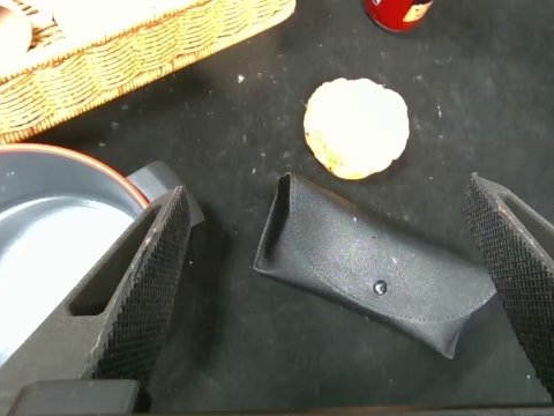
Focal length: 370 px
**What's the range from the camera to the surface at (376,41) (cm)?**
33.3 cm

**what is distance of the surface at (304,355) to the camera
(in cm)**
25.5 cm

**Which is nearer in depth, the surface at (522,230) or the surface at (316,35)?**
the surface at (522,230)

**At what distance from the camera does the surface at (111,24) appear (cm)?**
22.1 cm

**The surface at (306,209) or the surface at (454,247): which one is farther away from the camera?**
the surface at (454,247)

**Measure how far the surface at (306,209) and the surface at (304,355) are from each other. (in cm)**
10.0 cm

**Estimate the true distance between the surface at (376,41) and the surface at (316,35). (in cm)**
5.7 cm

